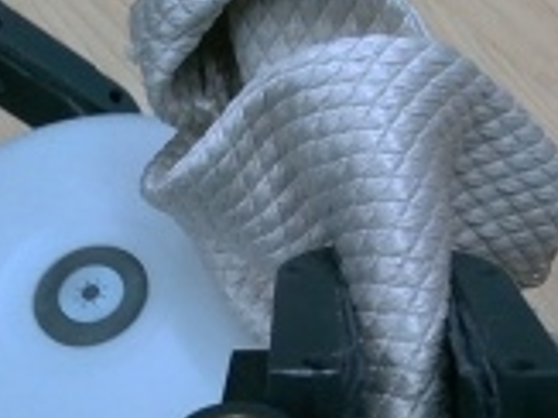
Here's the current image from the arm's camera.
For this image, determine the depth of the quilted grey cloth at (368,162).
~0.091 m
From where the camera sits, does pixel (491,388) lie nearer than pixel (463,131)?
Yes
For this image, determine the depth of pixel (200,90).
~0.117 m
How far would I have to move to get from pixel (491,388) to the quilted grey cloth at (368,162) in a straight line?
~0.031 m
